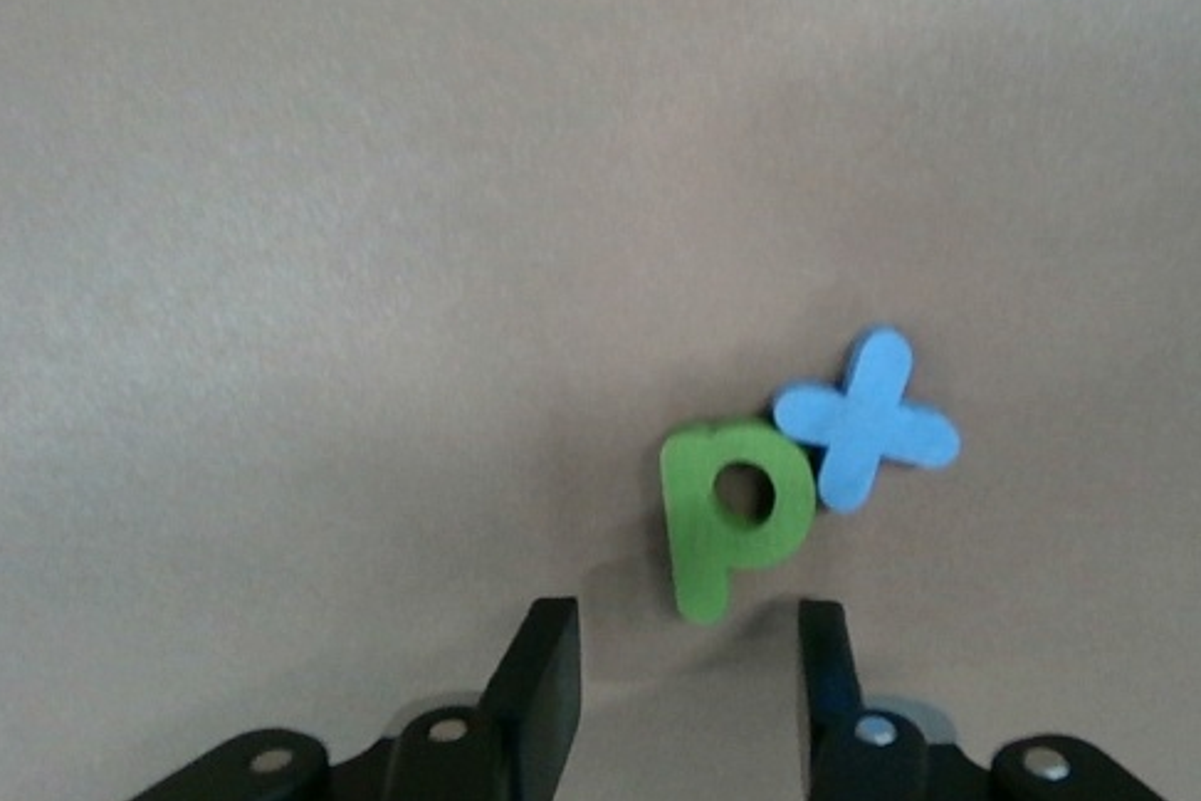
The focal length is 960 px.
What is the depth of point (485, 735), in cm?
11.7
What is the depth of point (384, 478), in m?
0.160
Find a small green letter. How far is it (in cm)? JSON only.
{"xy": [717, 540], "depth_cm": 15.5}
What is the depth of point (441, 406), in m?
0.159
